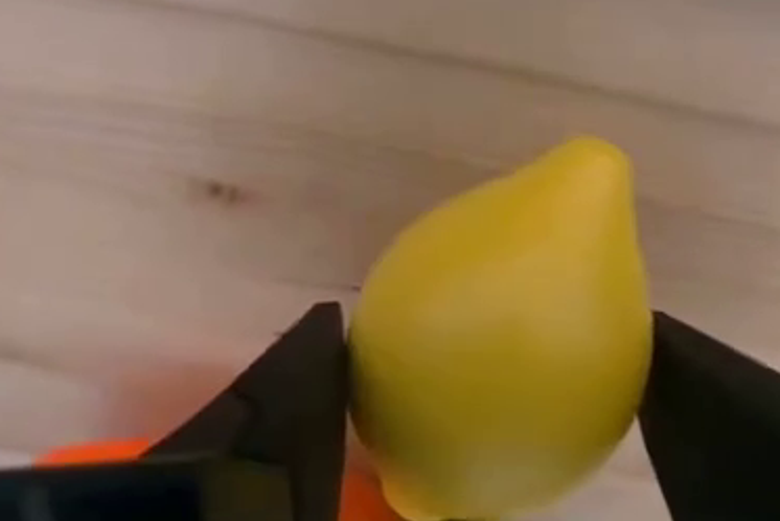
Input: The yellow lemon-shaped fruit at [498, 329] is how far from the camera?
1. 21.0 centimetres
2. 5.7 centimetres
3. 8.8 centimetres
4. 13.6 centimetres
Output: 3
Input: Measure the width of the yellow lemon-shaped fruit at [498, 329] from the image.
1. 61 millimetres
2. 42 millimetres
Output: 2
